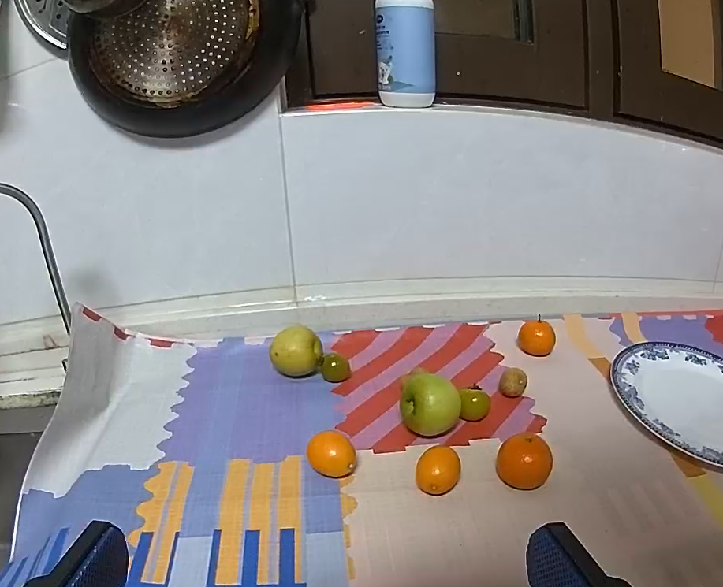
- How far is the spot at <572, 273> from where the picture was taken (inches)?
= 21.6
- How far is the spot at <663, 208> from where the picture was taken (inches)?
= 20.7
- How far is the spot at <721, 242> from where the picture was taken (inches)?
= 21.6
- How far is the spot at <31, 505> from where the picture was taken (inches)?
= 12.5
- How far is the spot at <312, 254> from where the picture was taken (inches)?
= 20.2
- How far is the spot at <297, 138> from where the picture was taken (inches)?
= 18.3
